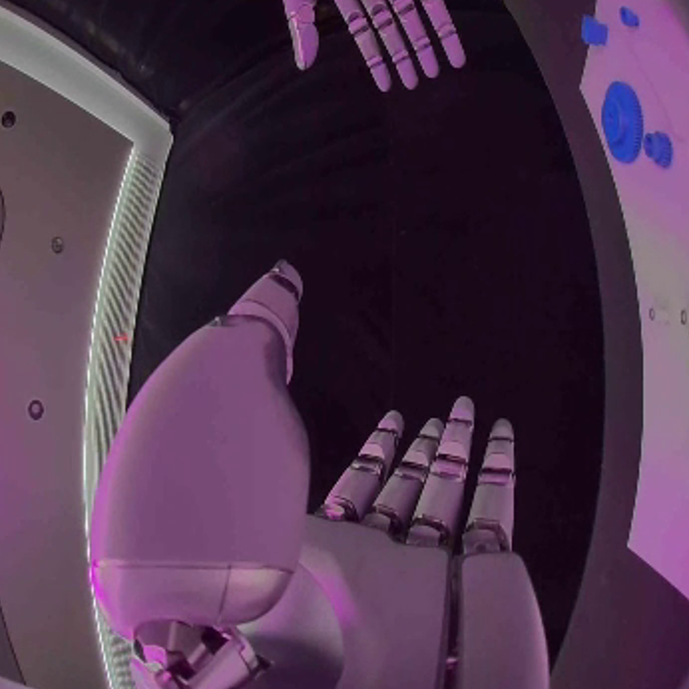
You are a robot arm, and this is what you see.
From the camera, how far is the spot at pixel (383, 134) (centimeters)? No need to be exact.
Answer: 64 centimeters
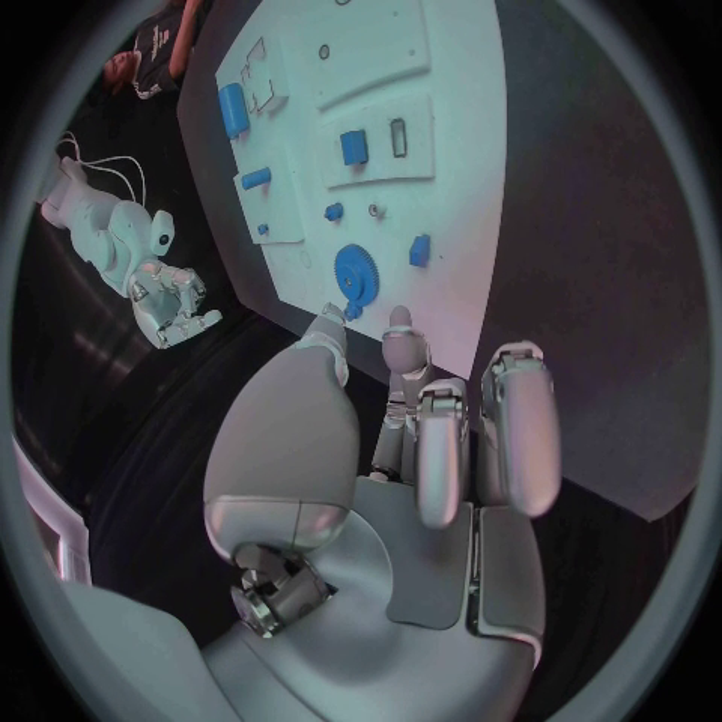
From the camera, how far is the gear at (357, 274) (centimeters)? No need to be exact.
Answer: 21 centimeters
